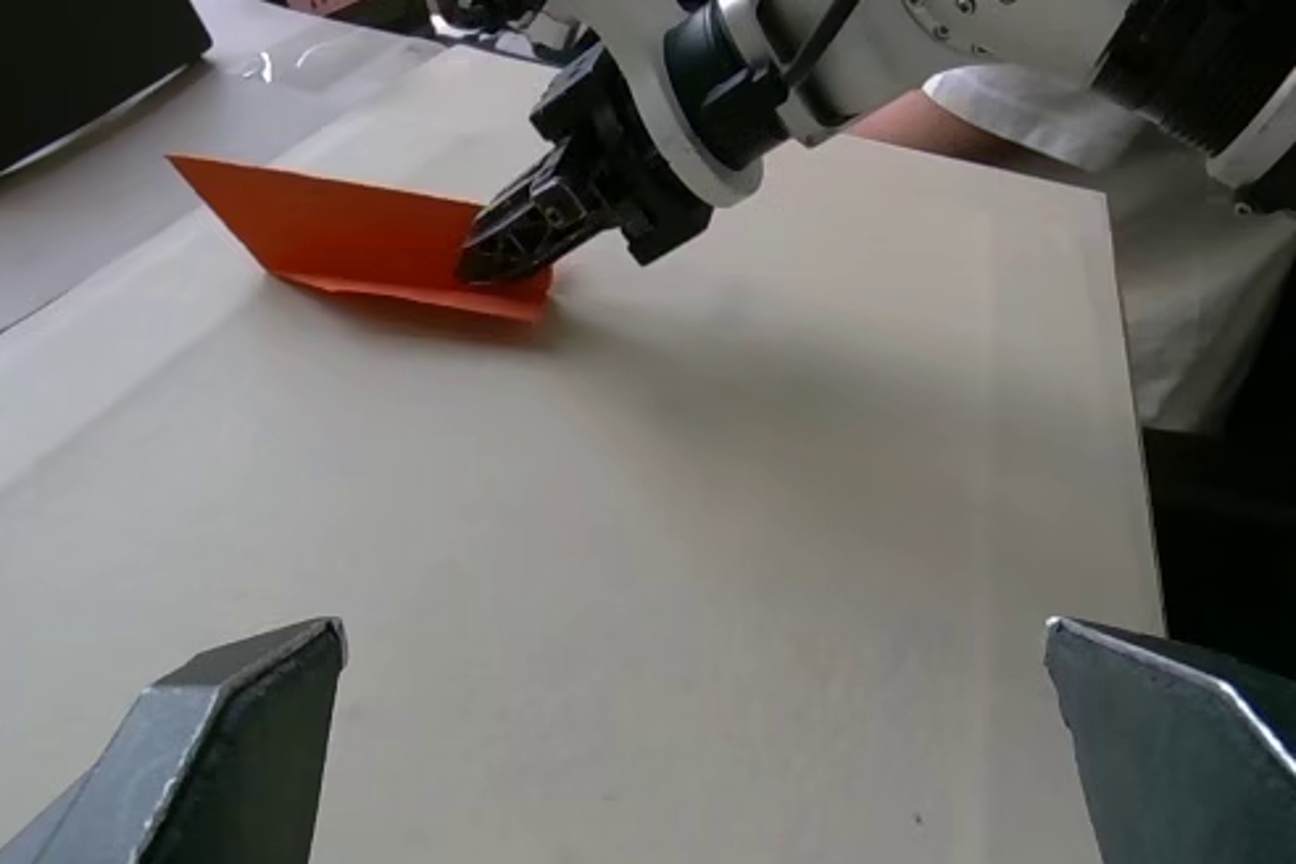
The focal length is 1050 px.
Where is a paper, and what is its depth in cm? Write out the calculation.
Location: (333, 235)
Edge pixels: (348, 293), (366, 186)
Size in pixels = sqrt((366 - 348)^2 + (293 - 186)^2) = 109 px
Physical size ≈ 3.9 cm
Depth = focal length * physical size / size in pixels = 1050 * 3.9 / 109 = 37.6 cm
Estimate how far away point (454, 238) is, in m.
0.368
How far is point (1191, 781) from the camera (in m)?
0.078
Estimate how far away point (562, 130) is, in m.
0.343
